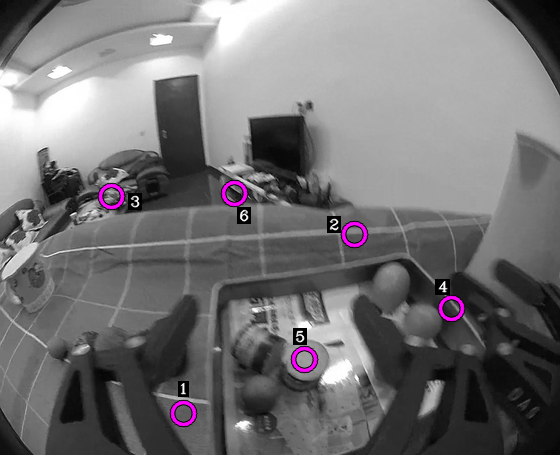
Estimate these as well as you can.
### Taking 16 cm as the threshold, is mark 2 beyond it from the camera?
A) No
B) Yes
B)

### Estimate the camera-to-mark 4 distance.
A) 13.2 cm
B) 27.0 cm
A)

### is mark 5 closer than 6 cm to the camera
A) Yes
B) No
B)

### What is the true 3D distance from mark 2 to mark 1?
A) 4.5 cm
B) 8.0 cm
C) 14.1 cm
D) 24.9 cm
D)

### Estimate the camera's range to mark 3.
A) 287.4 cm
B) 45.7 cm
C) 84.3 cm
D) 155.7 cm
D)

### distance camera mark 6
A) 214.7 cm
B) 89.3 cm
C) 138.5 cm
A)

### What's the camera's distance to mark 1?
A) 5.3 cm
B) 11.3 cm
B)

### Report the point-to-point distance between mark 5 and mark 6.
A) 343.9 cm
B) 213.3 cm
B)

